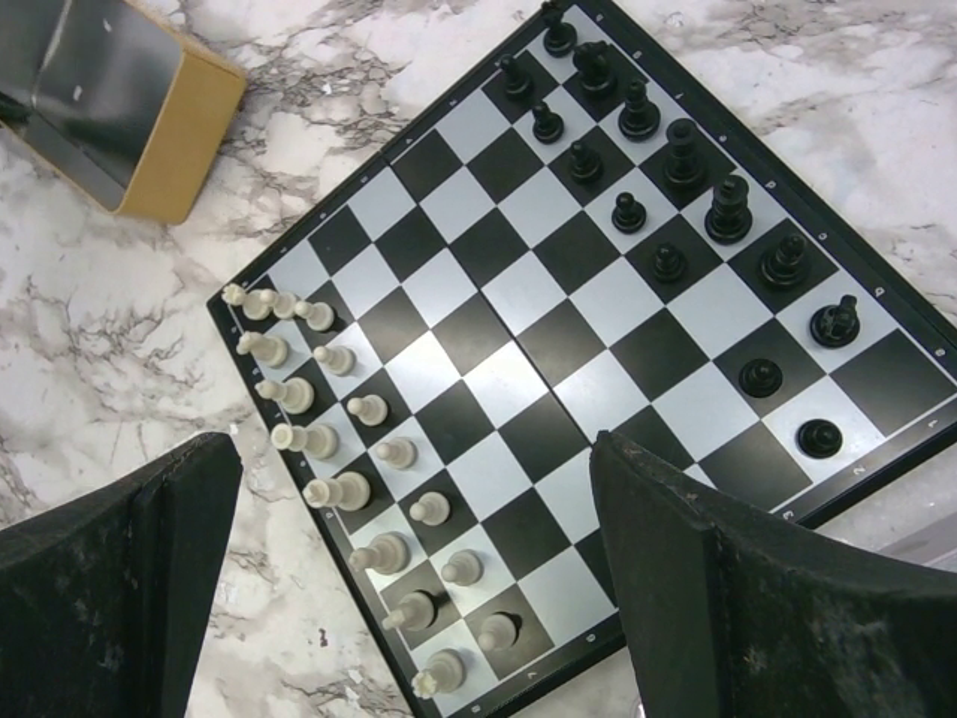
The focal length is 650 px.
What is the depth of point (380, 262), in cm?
35.5
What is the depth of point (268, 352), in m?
0.360
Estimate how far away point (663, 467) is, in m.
0.114
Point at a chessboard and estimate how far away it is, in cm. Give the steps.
Position in the image: (573, 272)
Edges: (305, 496), (807, 188)
Size in pixels = √((807 − 305)² + (496 − 188)²) = 589 px
True size ≈ 26.1 cm
Depth = focal length × true size / size in pixels = 650 × 26.1 / 589 = 28.8 cm
